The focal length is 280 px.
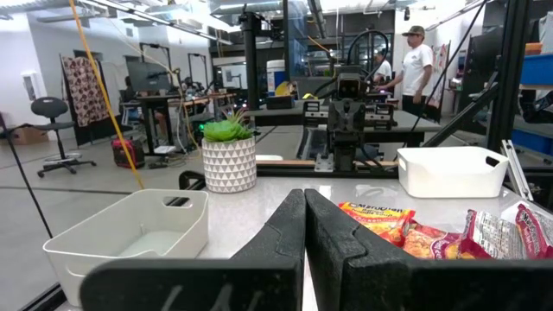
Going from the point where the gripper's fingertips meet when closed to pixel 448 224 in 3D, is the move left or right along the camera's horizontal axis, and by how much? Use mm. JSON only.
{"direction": "right", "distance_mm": 286}

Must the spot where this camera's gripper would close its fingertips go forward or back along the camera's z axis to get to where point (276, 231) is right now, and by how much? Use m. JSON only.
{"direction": "back", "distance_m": 0.038}

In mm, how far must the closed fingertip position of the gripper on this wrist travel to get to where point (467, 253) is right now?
312

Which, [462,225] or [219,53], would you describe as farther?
[219,53]

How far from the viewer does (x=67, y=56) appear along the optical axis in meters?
5.187

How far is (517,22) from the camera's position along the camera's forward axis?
1.959ft

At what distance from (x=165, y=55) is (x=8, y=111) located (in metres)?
2.764

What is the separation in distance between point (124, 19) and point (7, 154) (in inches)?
120.96

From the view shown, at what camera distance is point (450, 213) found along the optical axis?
52.0 centimetres

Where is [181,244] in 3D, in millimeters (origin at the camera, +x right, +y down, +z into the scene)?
(-132, 117, 375)

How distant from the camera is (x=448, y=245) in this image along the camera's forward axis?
0.370 meters

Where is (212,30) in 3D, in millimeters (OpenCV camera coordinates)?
(-1349, -2576, 5620)

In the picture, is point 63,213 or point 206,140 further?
point 63,213

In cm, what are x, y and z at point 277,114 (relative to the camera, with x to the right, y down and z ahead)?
(-0.4, -17.7, 113.8)

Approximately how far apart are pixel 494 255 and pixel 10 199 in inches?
165.41

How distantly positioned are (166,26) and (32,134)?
3106 millimetres

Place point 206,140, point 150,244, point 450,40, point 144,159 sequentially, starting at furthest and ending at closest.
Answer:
point 450,40 → point 144,159 → point 206,140 → point 150,244

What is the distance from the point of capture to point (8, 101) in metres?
4.695

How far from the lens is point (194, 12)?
5382 millimetres

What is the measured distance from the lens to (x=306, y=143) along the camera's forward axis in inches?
84.89

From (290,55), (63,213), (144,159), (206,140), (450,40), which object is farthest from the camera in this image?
(450,40)

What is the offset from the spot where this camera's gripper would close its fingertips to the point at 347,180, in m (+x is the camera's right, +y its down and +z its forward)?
(0.170, 0.038, 0.623)

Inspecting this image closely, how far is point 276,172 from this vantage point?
0.787 m

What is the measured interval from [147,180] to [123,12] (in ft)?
12.300

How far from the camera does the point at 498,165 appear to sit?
0.554 m

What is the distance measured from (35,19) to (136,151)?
3.418 m
